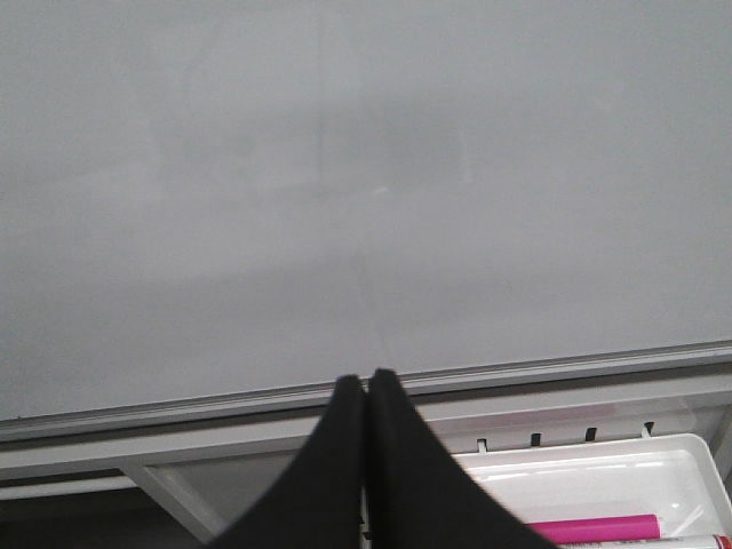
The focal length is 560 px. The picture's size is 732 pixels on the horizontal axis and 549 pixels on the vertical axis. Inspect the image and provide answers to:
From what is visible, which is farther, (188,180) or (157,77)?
(188,180)

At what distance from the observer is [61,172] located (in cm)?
24.4

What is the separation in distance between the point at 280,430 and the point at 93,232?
0.205 m

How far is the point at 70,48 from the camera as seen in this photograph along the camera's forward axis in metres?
0.210

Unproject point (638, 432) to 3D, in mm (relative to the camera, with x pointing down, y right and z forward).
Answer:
(128, 201, 424)

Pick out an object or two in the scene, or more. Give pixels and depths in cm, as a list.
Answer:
- large glossy grey-white whiteboard (343, 172): 25.2 cm
- magenta-barrelled marker (595, 528): 39.0 cm
- white plastic tray (686, 458): 41.5 cm

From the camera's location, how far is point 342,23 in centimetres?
20.9

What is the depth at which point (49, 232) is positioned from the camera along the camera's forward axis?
26.7cm

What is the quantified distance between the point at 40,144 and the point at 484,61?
0.605 feet

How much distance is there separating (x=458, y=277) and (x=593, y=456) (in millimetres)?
223

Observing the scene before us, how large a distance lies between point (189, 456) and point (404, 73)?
0.338 metres

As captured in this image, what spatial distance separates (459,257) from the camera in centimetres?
29.2

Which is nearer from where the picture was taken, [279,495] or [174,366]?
[279,495]

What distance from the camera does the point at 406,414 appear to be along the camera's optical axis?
93mm

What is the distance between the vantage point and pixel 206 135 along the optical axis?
236 millimetres

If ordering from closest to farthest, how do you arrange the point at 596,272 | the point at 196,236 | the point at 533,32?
1. the point at 533,32
2. the point at 196,236
3. the point at 596,272

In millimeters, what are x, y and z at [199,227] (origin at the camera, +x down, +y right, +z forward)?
(-17, -82, 269)

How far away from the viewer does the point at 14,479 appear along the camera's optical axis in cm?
45.6
